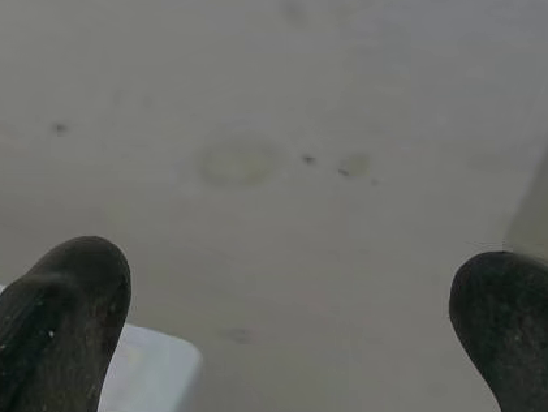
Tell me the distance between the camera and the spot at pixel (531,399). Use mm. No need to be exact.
79

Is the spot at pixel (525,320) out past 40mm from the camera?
yep

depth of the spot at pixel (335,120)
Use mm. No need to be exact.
463

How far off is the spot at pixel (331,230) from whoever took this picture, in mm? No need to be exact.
485

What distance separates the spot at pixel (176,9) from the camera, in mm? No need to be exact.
466

